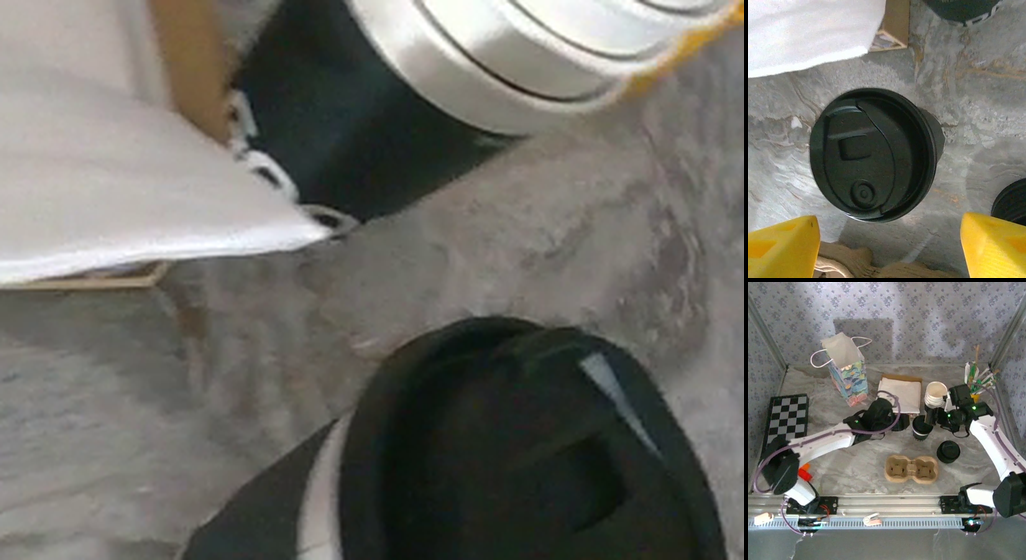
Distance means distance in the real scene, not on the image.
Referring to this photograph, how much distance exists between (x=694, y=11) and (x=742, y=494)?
0.248 metres

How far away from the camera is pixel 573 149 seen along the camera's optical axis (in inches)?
16.96

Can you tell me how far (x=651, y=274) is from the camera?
428mm

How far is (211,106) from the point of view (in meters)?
0.259

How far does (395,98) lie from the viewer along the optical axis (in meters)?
0.251

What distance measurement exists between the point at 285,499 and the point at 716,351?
0.290 m

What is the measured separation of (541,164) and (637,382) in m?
0.228

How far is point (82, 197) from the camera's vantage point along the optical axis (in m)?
0.202

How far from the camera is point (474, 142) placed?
0.857 feet

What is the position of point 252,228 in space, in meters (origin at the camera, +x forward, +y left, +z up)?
(0.209, 0.025, 0.010)

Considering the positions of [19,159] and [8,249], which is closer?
[8,249]

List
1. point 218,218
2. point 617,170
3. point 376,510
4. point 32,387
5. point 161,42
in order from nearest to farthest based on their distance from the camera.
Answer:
point 376,510 < point 218,218 < point 32,387 < point 161,42 < point 617,170

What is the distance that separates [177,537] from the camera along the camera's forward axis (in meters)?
0.265

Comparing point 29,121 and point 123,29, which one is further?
point 123,29

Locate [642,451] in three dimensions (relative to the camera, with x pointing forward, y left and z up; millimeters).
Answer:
(193, -52, -33)

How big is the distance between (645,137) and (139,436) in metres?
0.287

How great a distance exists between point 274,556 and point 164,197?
0.077 m

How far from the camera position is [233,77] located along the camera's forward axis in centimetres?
30.9

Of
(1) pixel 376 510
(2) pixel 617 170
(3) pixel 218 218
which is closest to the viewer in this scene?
(1) pixel 376 510

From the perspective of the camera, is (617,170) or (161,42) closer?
(161,42)

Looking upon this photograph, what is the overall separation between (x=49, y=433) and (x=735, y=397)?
29.4 centimetres

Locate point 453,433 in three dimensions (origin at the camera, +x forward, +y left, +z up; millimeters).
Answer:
(172, -14, -26)

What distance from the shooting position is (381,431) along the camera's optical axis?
17.6 cm
